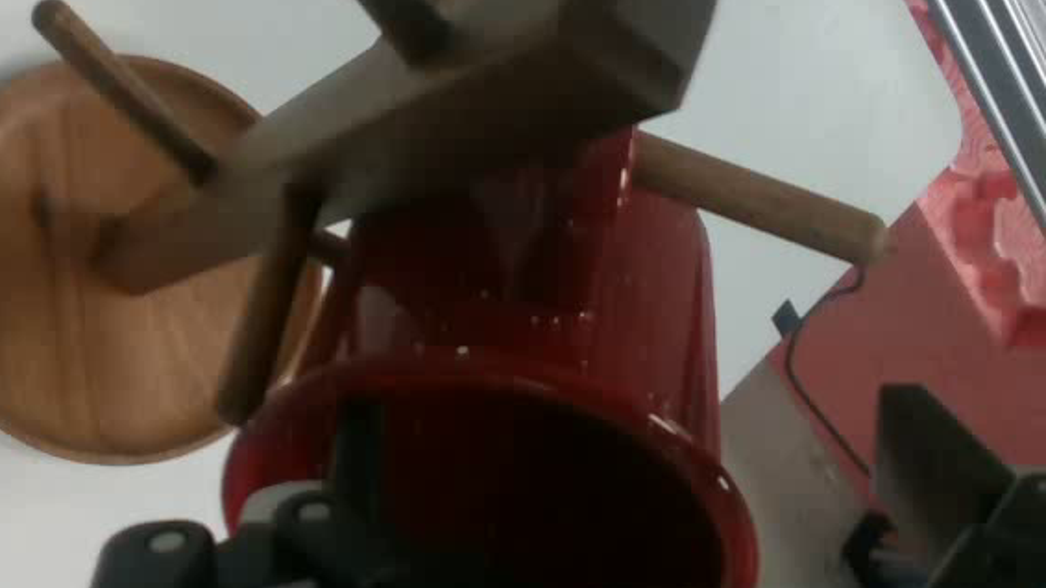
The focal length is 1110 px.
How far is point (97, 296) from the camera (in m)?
0.407
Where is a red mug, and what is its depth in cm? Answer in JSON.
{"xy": [583, 289], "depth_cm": 20.4}
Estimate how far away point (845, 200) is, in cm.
63.4
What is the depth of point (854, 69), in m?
0.654
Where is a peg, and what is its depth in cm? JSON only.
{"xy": [762, 204], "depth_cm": 19.0}
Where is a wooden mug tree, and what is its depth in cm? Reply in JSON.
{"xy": [474, 87], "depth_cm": 16.7}
